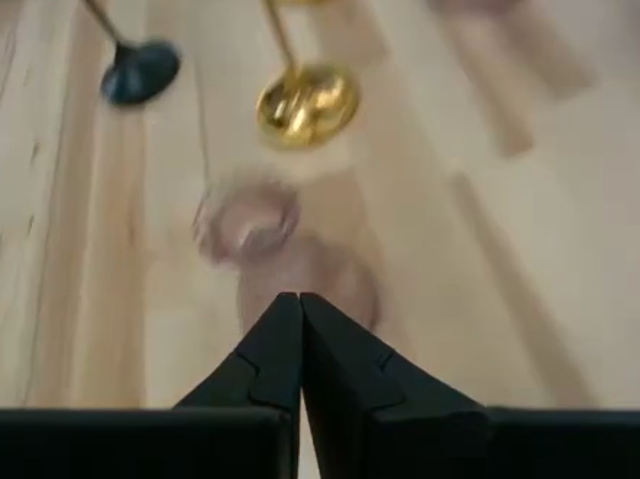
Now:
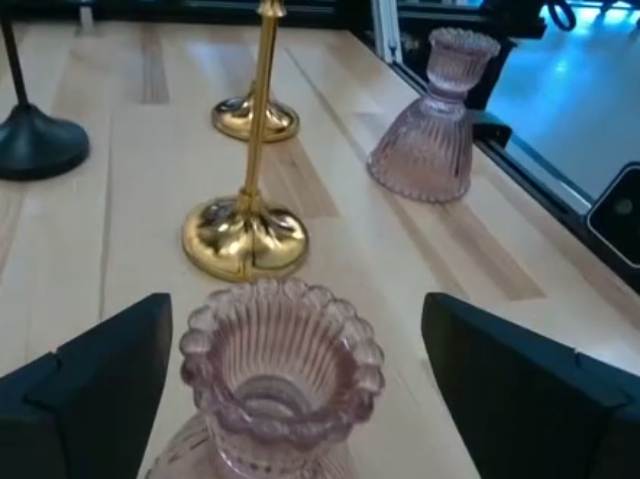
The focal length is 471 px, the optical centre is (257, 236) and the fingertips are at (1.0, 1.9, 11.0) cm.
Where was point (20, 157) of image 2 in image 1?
[134, 86]
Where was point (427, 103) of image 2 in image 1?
out of view
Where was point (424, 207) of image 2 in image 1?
[482, 20]
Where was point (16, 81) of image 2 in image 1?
[109, 31]
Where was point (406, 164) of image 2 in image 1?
out of view
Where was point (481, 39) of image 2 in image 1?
out of view
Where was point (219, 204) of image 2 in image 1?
[280, 82]
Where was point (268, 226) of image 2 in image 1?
[321, 89]
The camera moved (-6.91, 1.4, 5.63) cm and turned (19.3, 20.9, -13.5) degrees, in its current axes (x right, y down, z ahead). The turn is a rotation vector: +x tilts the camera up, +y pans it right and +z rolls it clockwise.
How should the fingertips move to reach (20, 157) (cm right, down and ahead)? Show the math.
In image 1: (134, 86)
Lens distortion: small
Without the rotation = (134, 86) rotated by (-19.3, -20.9, 13.5) degrees = (-37, 191)
Parallax in x = -37 − 20 = -57 px
Pixels from centre = -37 − 257 = -294 px
Depth = (focal length × move right − pixels from centre × move ahead) / parallax = (471 × (-6.91) − (-294) × 5.63) / (-57) = (-3254.61 − (-1655.22)) / (-57) = -1599.39 / (-57) = 28.1 cm
Right of the camera ≈ -14.3 cm
Down from the camera ≈ -4.8 cm
From the fingertips = (right, down, depth) − fingertips = (-14.3, -4.8, 28.1) − (1.0, 1.9, 11.0) = (-15.3, -6.7, 17.1) cm
Between the fingers? no
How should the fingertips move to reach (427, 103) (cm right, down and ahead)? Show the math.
In image 1: out of view, so can't triangulate
Estimated depth ≈ 29.6 cm
Right of the camera ≈ 10.8 cm
Down from the camera ≈ -8.5 cm
From the fingertips = (right, down, depth) − fingertips = (10.8, -8.5, 29.6) − (1.0, 1.9, 11.0) = (9.8, -10.4, 18.6) cm
Between the fingers? no
